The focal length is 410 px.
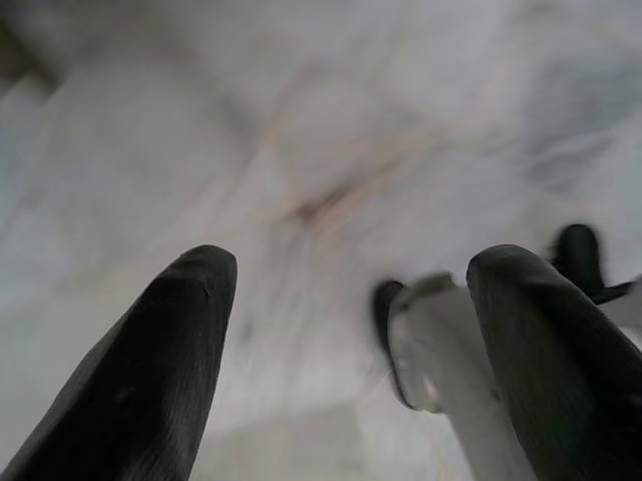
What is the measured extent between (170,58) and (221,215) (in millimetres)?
372

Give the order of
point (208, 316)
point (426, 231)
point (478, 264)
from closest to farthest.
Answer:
point (208, 316) → point (478, 264) → point (426, 231)

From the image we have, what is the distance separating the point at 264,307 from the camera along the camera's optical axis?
621 mm

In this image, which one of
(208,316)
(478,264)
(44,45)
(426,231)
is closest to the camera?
(208,316)

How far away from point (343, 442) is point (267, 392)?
0.139 meters

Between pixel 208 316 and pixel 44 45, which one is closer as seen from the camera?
pixel 208 316

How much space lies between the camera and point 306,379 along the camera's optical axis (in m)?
0.621

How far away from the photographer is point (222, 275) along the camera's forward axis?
8.8cm

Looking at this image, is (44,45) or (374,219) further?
(44,45)

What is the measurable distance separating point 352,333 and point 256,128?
34.4 cm

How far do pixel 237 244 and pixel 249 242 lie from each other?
19 millimetres

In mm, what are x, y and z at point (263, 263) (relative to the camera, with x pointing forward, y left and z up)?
(618, 95, -38)

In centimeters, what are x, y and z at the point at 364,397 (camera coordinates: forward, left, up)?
(61.5, -5.8, -24.1)

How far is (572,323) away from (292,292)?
563 millimetres

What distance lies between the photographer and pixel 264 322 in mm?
622

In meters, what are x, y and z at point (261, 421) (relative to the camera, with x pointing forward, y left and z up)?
(0.628, 0.101, -0.284)

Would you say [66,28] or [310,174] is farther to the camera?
[66,28]

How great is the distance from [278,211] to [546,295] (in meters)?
0.554

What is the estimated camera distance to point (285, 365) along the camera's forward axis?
0.622m

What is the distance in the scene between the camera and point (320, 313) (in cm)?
61.5

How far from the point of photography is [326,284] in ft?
2.013

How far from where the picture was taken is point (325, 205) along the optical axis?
0.608m

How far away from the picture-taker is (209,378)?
77mm
